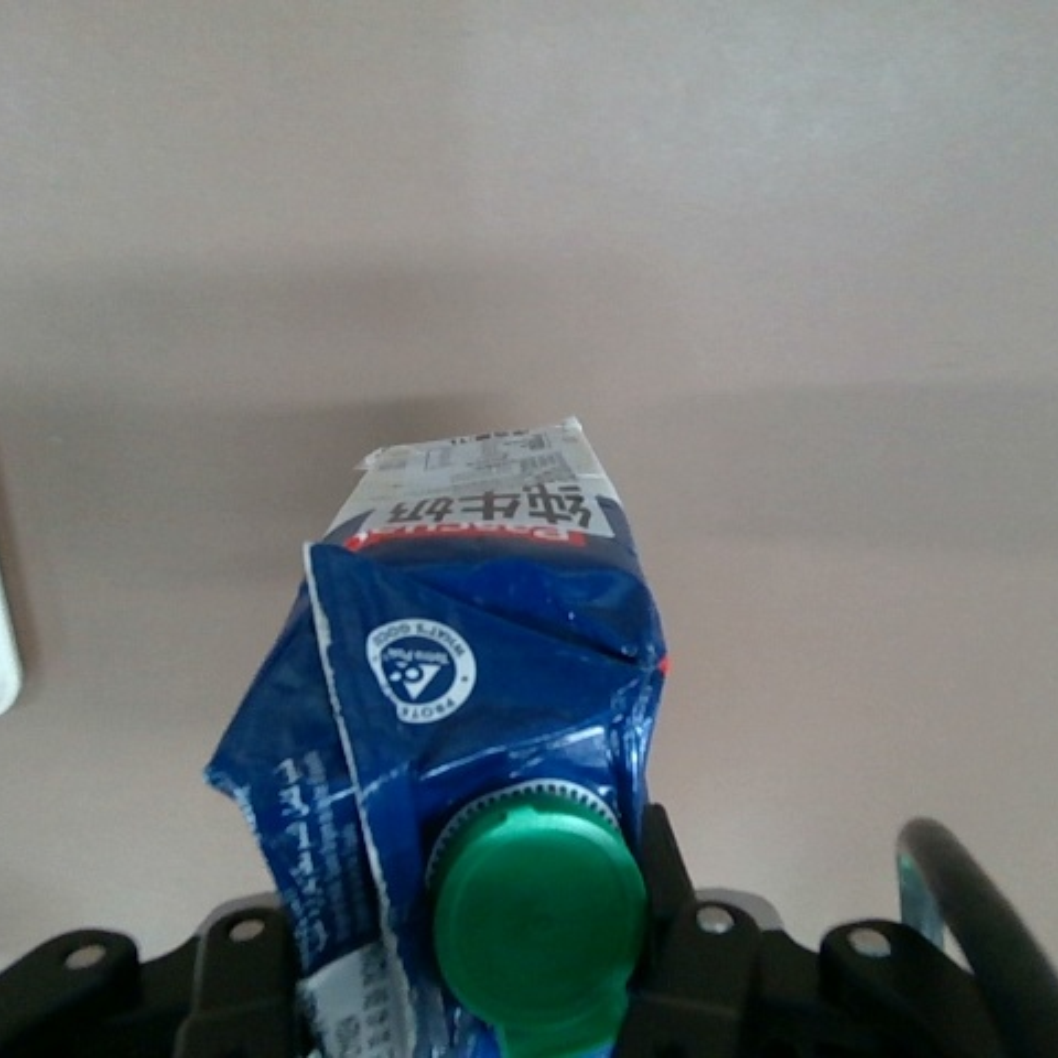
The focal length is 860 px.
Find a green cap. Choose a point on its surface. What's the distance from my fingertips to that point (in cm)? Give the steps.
Where the fingertips would meet: pixel (504, 843), depth ≈ 16.4 cm
Green cap: pixel (538, 882), depth ≈ 11.4 cm
Ahead = object depth - fingertip depth = 11.4 - 16.4 = -5.0 cm
Right of the fingertips ≈ 0.8 cm
Down from the fingertips ≈ -1.3 cm
Distance = √(ahead² + right² + down²) = √((-5.0)² + 0.8² + (-1.3)²) = 5.2 cm
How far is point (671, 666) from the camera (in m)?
0.506
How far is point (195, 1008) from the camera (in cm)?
9.5
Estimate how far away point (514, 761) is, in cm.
11.9
